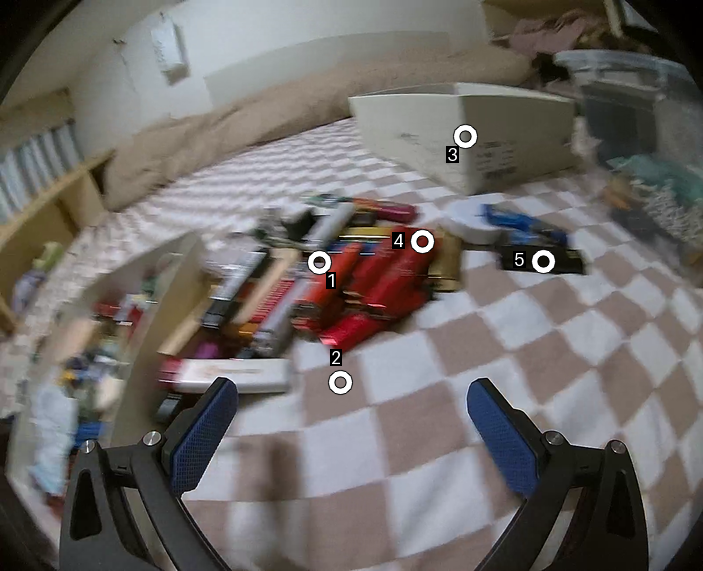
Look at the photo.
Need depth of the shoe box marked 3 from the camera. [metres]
Approx. 0.220m.
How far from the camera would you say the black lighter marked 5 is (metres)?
Approx. 0.164m.
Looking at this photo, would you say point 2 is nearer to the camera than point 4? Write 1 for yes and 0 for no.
1
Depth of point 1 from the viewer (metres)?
Approx. 0.205m.
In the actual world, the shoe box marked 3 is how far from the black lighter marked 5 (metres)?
Approx. 0.151m.
